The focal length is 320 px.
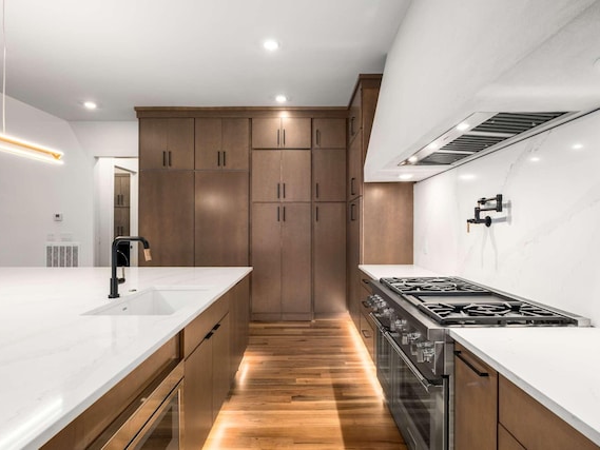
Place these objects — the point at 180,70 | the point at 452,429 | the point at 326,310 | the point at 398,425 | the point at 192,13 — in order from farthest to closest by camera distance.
1. the point at 326,310
2. the point at 180,70
3. the point at 192,13
4. the point at 398,425
5. the point at 452,429

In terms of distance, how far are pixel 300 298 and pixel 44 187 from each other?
12.0ft

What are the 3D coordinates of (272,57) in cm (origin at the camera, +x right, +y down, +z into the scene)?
(-24, -149, 285)

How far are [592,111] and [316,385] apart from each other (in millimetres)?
2306

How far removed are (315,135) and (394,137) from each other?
2.23 metres

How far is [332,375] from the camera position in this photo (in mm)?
2630

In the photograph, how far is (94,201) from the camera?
4.49 metres

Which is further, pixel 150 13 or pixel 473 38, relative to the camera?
pixel 150 13

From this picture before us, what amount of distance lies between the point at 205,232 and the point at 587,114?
375 centimetres

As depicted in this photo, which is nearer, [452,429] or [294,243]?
[452,429]

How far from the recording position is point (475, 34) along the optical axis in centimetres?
111

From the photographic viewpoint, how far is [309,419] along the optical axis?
2.04 meters

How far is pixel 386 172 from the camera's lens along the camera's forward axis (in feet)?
8.37

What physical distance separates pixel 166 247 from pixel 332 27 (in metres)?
3.16

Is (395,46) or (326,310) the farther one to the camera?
(326,310)

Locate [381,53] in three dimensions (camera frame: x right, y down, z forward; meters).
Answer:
(0.70, -1.48, 2.76)

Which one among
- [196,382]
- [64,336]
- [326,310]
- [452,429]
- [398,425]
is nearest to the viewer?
[64,336]

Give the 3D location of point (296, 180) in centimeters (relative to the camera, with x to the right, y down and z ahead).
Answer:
(-4, -57, 413)

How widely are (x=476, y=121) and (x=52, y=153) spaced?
8.62 feet

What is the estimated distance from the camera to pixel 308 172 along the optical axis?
4123 mm

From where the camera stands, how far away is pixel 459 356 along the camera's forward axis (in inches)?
45.1

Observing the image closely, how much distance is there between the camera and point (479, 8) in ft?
3.61

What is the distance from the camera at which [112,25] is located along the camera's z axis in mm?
2391
